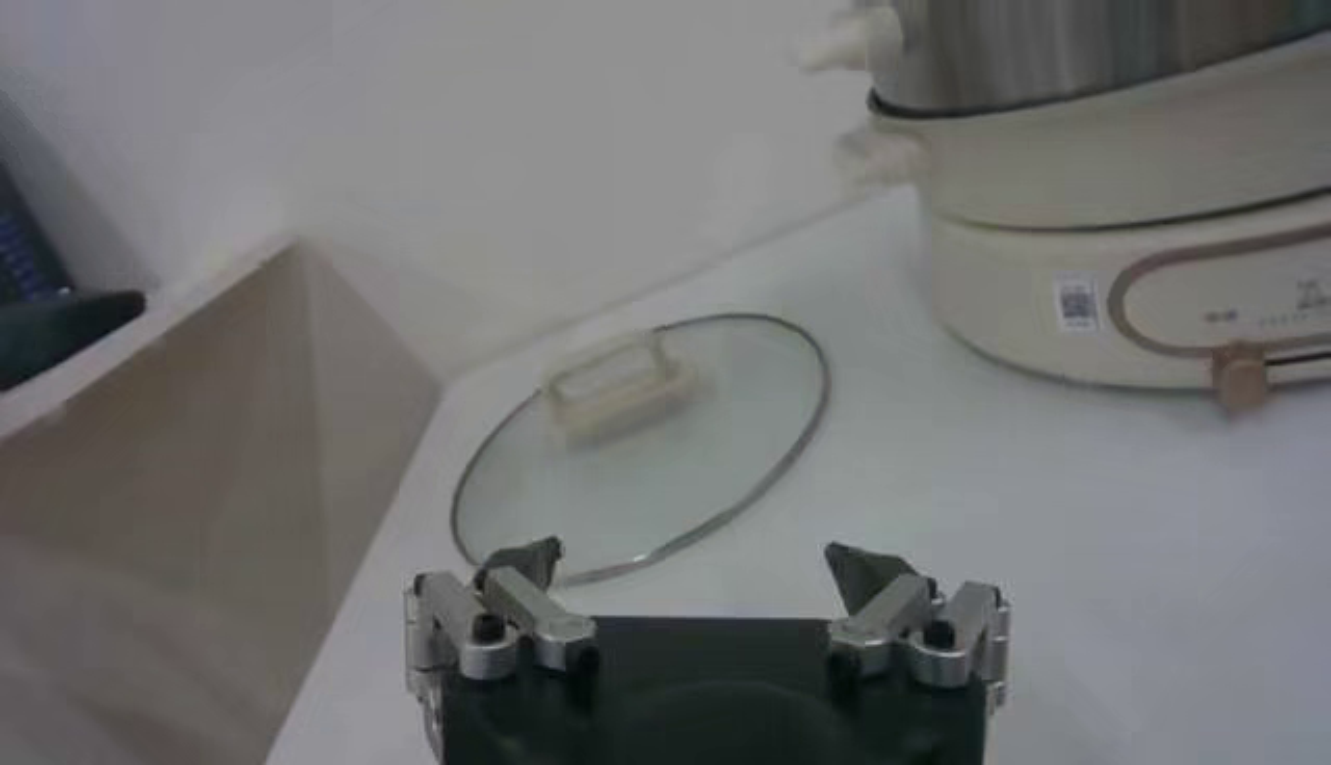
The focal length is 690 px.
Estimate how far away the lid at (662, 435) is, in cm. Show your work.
Real size: about 27.4 cm
Edge pixels: (455, 533), (824, 360)
Size in the image = sqrt((824 - 455)^2 + (533 - 360)^2) = 408 px
Distance = focal length * real size / size in the image = 690 * 27.4 / 408 = 46.3 cm
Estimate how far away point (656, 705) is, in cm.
13.5
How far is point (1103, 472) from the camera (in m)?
0.294
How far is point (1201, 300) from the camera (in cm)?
27.2
